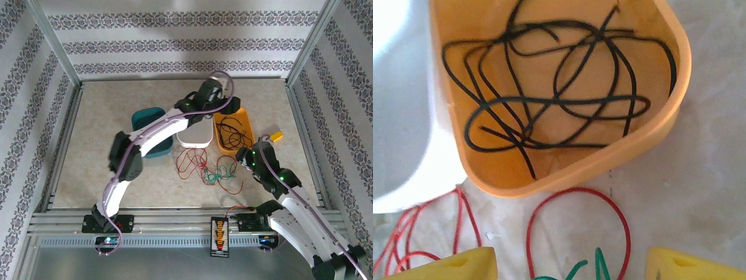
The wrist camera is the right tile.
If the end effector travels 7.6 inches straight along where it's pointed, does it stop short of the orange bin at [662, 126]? no
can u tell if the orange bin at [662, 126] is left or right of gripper right
